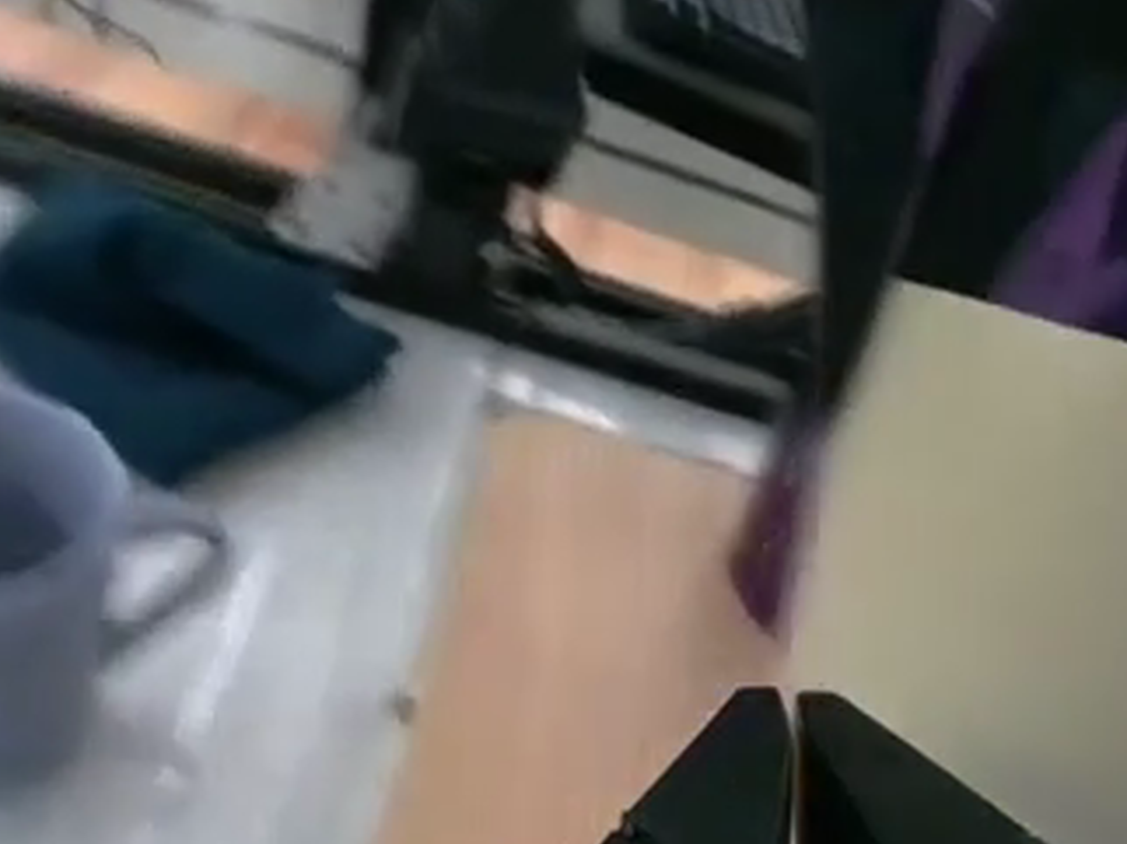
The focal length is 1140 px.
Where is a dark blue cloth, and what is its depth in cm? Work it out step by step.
Position in the image: (162, 323)
Edges: (28, 214), (296, 422)
Apparent size = sqrt((296 - 28)**2 + (422 - 214)**2) = 339 px
Actual size ~ 13.6 cm
Distance = focal length * actual size / apparent size = 1140 * 13.6 / 339 = 45.7 cm
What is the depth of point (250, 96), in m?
0.706
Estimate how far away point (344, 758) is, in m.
0.450
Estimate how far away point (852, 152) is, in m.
0.157
